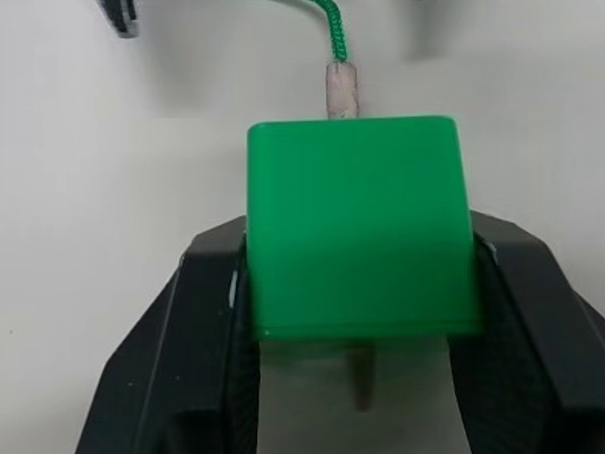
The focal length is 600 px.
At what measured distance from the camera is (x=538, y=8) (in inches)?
4.51

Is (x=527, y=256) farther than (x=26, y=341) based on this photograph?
No

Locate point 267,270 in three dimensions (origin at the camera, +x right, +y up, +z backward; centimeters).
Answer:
(-0.4, -0.5, -7.4)

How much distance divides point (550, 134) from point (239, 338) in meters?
0.07

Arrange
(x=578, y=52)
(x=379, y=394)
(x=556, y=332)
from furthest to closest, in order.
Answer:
(x=578, y=52), (x=379, y=394), (x=556, y=332)

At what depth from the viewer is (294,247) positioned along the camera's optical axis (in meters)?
0.07

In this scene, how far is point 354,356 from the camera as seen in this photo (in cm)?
9.2

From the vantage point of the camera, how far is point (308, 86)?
11.1 centimetres

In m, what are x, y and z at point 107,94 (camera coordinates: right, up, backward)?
(-0.037, 0.025, -0.113)

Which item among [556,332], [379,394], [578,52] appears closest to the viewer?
[556,332]

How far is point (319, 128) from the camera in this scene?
0.08 m

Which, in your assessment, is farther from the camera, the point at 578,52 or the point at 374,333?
the point at 578,52

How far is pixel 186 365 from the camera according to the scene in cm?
6.3

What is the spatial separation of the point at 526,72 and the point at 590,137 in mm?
16

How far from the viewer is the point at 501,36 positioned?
0.11 m

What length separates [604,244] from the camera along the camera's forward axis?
100 millimetres

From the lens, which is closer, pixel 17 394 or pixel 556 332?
pixel 556 332

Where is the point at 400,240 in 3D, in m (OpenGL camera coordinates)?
(0.012, -0.002, -0.074)

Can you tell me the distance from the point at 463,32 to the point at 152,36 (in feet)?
0.20

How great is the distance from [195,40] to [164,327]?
0.225 feet

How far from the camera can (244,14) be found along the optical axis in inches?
4.60

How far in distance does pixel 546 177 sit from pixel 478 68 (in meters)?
0.02
